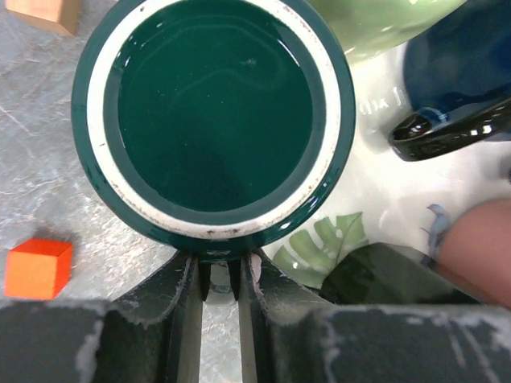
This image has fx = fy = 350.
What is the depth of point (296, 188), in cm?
10.1
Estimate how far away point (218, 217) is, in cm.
10.3
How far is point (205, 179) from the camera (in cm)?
10.2
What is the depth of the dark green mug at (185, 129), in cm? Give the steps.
Actual size ≈ 8.0 cm
Opposite edges: (73, 129), (353, 129)
Size in pixels = 353 − 73 = 280 px
Depth = focal length × actual size ÷ size in pixels = 350 × 8.0 ÷ 280 = 10.0 cm
